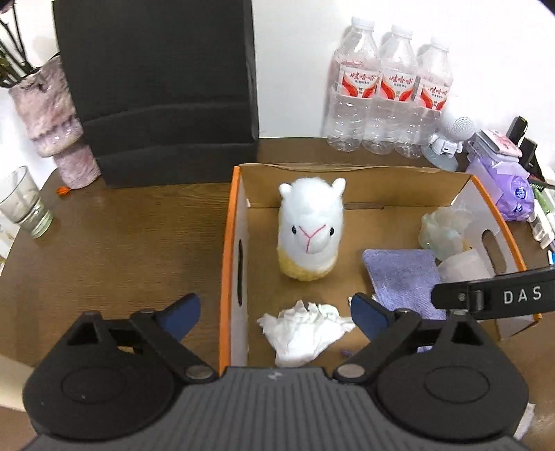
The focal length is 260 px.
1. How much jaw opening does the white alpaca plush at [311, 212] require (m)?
0.049 m
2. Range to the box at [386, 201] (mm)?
321 mm
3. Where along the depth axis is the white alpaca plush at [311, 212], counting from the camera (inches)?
7.1 in
